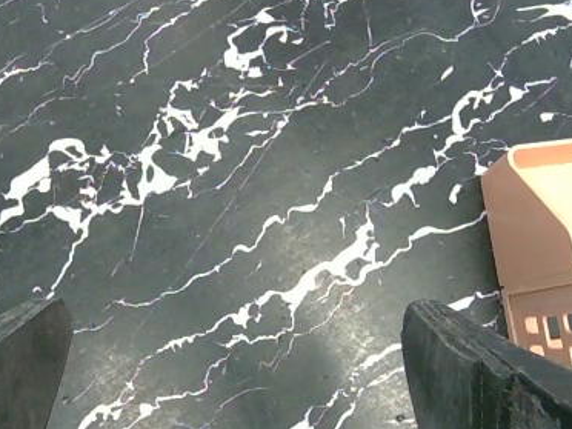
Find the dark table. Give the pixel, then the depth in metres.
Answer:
(231,176), 0.333 metres

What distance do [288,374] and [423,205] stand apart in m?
0.12

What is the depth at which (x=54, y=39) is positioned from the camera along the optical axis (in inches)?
13.78

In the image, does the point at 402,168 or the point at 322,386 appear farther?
the point at 402,168

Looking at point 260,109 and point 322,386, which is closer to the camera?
point 322,386

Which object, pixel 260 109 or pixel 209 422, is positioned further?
pixel 260 109

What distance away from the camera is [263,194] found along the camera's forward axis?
0.33 meters

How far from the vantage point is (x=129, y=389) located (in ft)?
1.02

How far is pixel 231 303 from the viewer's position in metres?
0.32

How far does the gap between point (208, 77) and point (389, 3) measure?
0.369ft

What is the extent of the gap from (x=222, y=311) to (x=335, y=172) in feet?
0.32

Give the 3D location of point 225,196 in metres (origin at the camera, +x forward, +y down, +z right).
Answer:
(0.331, -0.010, -0.033)

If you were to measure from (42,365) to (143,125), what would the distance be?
0.23 metres

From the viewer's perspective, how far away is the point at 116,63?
1.138ft

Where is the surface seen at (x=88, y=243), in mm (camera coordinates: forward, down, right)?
(325, 16, -108)

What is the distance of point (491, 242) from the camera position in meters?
0.33

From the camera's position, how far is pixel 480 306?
1.047ft

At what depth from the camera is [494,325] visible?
1.041ft
